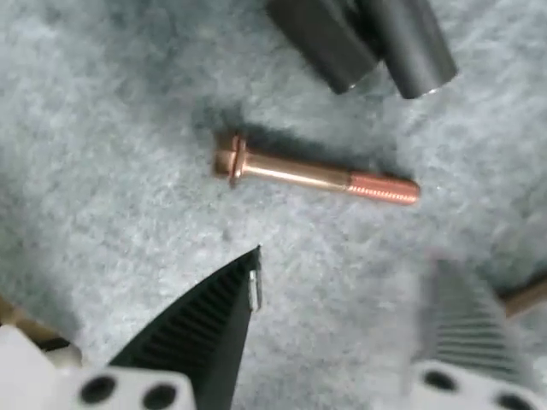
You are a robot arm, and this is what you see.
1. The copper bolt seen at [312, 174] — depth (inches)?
5.3 in.
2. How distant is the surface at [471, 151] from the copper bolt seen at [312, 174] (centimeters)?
6.1 cm.
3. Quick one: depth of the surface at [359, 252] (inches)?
6.2 in.
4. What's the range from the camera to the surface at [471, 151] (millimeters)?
143 mm.
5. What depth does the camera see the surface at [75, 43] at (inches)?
4.8 in.
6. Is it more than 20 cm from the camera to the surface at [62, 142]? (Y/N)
N.
